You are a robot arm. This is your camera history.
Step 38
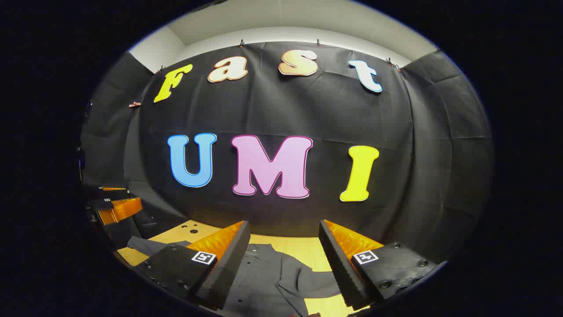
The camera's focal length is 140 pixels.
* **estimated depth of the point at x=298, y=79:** 57.2 cm
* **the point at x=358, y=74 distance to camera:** 55.0 cm
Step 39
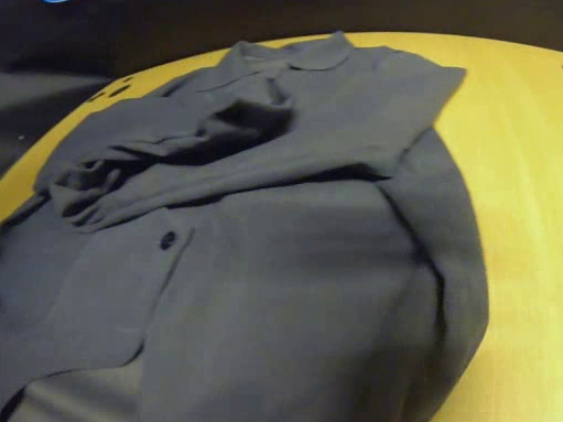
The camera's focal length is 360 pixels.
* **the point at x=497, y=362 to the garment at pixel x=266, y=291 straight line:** 11.8 cm
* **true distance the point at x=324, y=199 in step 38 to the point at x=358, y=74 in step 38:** 78.3 cm
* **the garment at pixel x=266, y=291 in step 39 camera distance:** 17.5 cm
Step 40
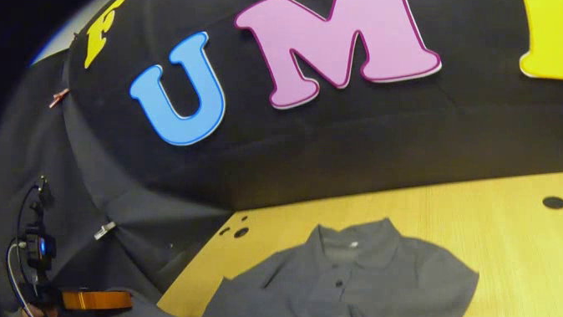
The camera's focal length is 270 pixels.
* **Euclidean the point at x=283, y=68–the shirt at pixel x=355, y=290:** 50.5 cm
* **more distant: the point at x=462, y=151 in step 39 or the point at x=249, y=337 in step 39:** The point at x=462, y=151 in step 39
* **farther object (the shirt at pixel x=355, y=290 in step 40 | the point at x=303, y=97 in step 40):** The point at x=303, y=97 in step 40
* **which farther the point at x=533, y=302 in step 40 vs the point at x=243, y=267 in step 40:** The point at x=243, y=267 in step 40
